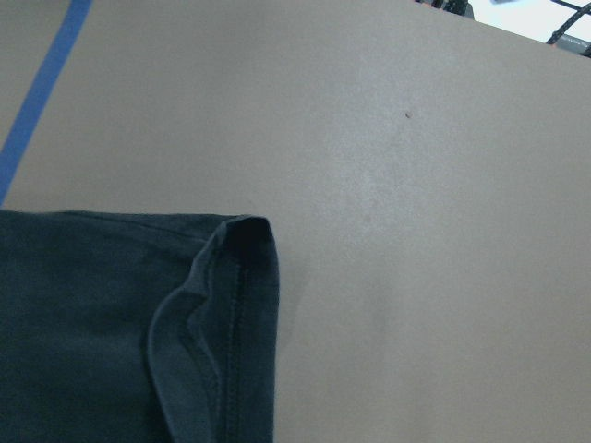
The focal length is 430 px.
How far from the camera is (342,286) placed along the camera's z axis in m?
0.21

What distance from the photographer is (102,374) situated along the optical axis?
0.553 feet

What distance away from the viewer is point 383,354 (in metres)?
0.20

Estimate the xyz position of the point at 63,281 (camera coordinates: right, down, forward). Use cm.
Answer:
(-9.8, 2.6, 17.9)

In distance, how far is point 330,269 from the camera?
0.21 m

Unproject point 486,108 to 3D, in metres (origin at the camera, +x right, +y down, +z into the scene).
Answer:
(0.111, -0.066, 0.251)

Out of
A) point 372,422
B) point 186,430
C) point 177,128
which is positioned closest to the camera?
point 186,430

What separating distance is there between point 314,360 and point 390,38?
187mm

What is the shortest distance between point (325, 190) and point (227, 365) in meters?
0.10

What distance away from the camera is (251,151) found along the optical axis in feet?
0.72

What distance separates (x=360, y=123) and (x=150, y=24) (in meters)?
0.12

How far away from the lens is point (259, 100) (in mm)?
228

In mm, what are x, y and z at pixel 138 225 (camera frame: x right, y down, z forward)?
(-71, 2, 192)

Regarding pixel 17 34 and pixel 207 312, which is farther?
pixel 17 34

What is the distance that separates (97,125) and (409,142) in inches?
6.41

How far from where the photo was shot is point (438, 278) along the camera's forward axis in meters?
0.22

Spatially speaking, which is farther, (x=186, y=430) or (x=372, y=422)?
(x=372, y=422)

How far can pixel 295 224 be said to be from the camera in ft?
0.70

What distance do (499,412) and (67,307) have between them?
0.20m

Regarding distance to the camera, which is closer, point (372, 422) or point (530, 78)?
point (372, 422)

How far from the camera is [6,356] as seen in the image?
6.55 inches

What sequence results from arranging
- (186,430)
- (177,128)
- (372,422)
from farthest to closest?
(177,128)
(372,422)
(186,430)

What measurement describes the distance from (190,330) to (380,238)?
103 mm
